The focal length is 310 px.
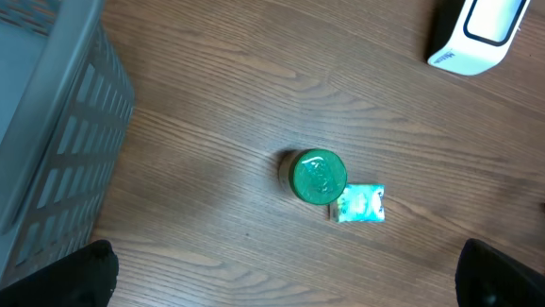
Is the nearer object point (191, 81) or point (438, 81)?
point (191, 81)

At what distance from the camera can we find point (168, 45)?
410mm

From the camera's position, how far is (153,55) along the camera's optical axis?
0.406m

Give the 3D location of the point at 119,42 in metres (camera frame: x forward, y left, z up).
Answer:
(0.398, 0.204, 0.147)

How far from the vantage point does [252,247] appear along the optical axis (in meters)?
0.424

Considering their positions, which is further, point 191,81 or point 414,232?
point 414,232

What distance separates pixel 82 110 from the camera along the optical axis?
0.207 metres

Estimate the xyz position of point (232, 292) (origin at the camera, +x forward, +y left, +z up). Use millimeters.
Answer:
(418, 55, -189)

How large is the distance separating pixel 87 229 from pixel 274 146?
9.73 inches

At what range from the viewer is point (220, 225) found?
41.7cm

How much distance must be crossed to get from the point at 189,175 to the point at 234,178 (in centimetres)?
6.0

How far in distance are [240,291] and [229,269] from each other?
34 millimetres

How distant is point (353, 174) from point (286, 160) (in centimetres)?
11.4

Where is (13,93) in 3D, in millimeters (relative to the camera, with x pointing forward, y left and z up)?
(351, 306, 70)

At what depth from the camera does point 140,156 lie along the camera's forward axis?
40.0 centimetres

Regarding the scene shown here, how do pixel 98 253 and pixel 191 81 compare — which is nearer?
pixel 98 253

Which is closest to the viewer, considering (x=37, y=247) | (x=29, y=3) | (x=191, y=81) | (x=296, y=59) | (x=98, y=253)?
(x=98, y=253)

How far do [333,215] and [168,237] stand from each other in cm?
22.6

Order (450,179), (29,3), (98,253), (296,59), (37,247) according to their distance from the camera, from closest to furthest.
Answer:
1. (98,253)
2. (37,247)
3. (29,3)
4. (296,59)
5. (450,179)

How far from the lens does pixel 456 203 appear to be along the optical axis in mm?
482

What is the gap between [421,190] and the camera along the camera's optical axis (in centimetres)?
47.2

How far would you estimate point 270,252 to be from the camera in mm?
428

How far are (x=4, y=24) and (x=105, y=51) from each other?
24.3 centimetres
